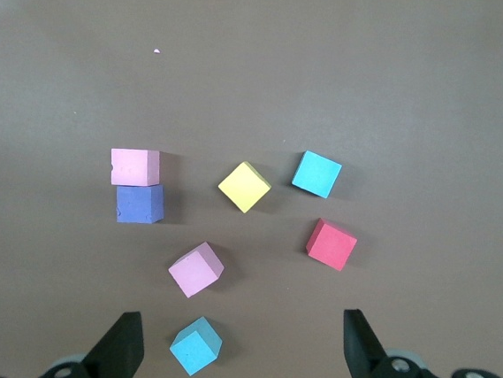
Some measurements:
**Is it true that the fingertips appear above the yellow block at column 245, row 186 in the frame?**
No.

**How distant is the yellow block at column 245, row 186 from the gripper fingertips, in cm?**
The gap between the jaw tips and the yellow block at column 245, row 186 is about 39 cm.

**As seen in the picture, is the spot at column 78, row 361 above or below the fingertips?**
In the picture, the spot at column 78, row 361 is below the fingertips.

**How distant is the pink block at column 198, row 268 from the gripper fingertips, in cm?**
The gap between the jaw tips and the pink block at column 198, row 268 is about 42 cm.

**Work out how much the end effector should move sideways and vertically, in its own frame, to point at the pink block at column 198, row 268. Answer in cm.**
In gripper coordinates, pointing the fingers straight at the pink block at column 198, row 268 calls for a shift of 10 cm to the left and 12 cm down.

